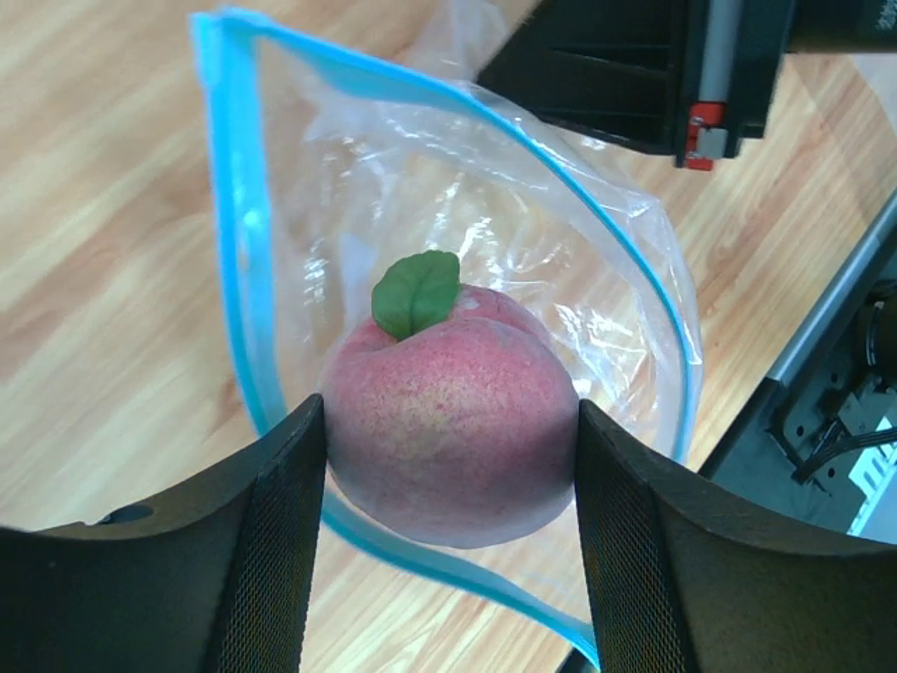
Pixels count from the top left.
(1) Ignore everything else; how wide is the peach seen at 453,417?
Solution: 6.1 cm
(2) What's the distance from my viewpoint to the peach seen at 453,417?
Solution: 11.9 cm
